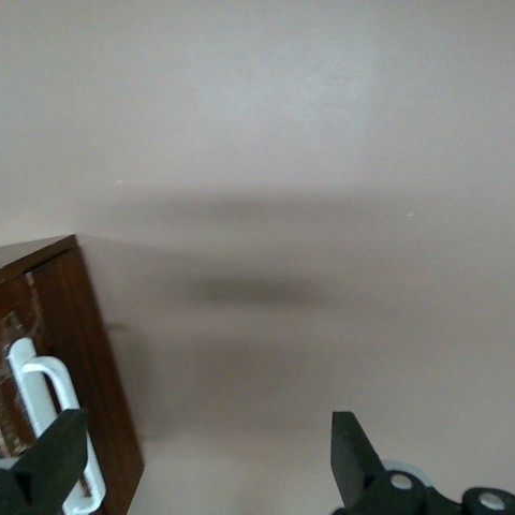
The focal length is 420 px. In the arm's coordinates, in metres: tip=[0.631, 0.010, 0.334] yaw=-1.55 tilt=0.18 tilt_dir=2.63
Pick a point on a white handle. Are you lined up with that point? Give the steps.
White handle: at (49, 392)
Spot straight below the gripper: (251, 218)
Error right in the picture: about -0.184 m
Error up in the picture: about -0.138 m
Picture right, in the arm's axes = (cos(yaw), sin(yaw)) = (cos(-1.55), sin(-1.55)) = (0.021, -1.000)
Picture up, in the arm's axes = (-sin(yaw), cos(yaw)) = (1.000, 0.021)
Move = error right * picture right + error up * picture up = -0.184 * (0.021, -1.000) + (-0.138) * (1.000, 0.021) = (-0.142, 0.181) m
Target = tip + move = (0.631, 0.010) + (-0.142, 0.181) = (0.489, 0.191) m
Distance to move = sqrt((-0.142)^2 + 0.181^2) = 0.230 m
Lined up (within 0.02 m)? 0.230 >= 0.02, so no
